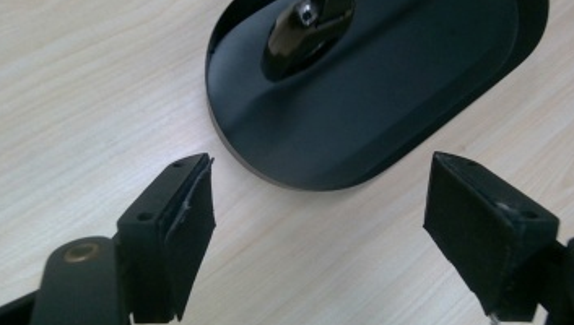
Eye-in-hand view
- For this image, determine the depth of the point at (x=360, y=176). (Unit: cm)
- Depth: 25.8 cm.
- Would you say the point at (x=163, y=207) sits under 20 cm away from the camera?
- Yep.
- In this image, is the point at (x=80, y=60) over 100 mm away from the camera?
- Yep.
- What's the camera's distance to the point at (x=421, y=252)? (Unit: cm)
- The camera is 26.3 cm from the point at (x=421, y=252).
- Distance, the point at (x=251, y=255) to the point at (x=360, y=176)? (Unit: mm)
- 96 mm
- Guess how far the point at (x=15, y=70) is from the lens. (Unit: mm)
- The point at (x=15, y=70) sits about 222 mm away.
